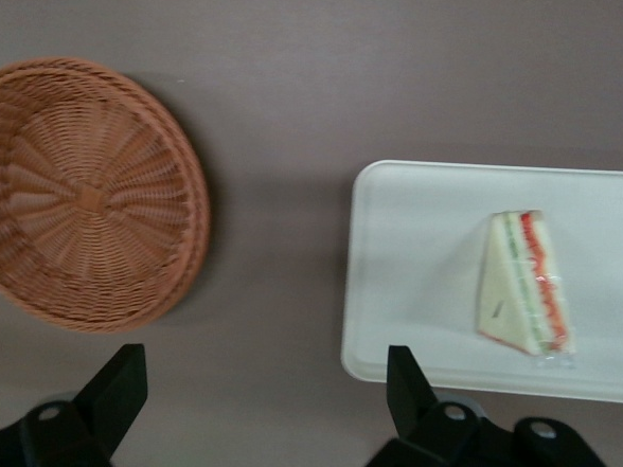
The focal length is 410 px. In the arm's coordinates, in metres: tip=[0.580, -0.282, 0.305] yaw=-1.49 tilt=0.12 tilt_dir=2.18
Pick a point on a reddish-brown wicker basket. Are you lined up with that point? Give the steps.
Reddish-brown wicker basket: pixel (78, 195)
Going straight down, the gripper lands at: (315, 204)
Error right in the image ≈ -0.267 m
Error up in the image ≈ 0.012 m
Image right, in the arm's axes = (cos(yaw), sin(yaw)) = (cos(-1.49), sin(-1.49)) = (0.081, -0.997)
Image up, in the arm's axes = (-sin(yaw), cos(yaw)) = (0.997, 0.081)
Move = error right × image right + error up × image up = -0.267 × (0.081, -0.997) + 0.012 × (0.997, 0.081) = (-0.010, 0.267) m
Goal = tip + move = (0.580, -0.282) + (-0.010, 0.267) = (0.570, -0.015) m
Length of the move = √((-0.010)² + 0.267²) = 0.267 m
Lined up (within 0.02 m)? 0.267 ≥ 0.02, so no
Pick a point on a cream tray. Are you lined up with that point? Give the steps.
Cream tray: pixel (404, 277)
Going straight down, the gripper lands at: (315, 204)
Error right in the image ≈ 0.100 m
Error up in the image ≈ -0.083 m
Image right, in the arm's axes = (cos(yaw), sin(yaw)) = (cos(-1.49), sin(-1.49)) = (0.081, -0.997)
Image up, in the arm's axes = (-sin(yaw), cos(yaw)) = (0.997, 0.081)
Move = error right × image right + error up × image up = 0.100 × (0.081, -0.997) + (-0.083) × (0.997, 0.081) = (-0.075, -0.106) m
Goal = tip + move = (0.580, -0.282) + (-0.075, -0.106) = (0.505, -0.388) m
Length of the move = √((-0.075)² + (-0.106)²) = 0.130 m
Lined up (within 0.02 m)? 0.130 ≥ 0.02, so no
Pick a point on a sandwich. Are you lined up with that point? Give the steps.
Sandwich: pixel (522, 284)
Going straight down, the gripper lands at: (315, 204)
Error right in the image ≈ 0.202 m
Error up in the image ≈ -0.063 m
Image right, in the arm's axes = (cos(yaw), sin(yaw)) = (cos(-1.49), sin(-1.49)) = (0.081, -0.997)
Image up, in the arm's axes = (-sin(yaw), cos(yaw)) = (0.997, 0.081)
Move = error right × image right + error up × image up = 0.202 × (0.081, -0.997) + (-0.063) × (0.997, 0.081) = (-0.046, -0.206) m
Goal = tip + move = (0.580, -0.282) + (-0.046, -0.206) = (0.534, -0.488) m
Length of the move = √((-0.046)² + (-0.206)²) = 0.211 m
Lined up (within 0.02 m)? 0.211 ≥ 0.02, so no
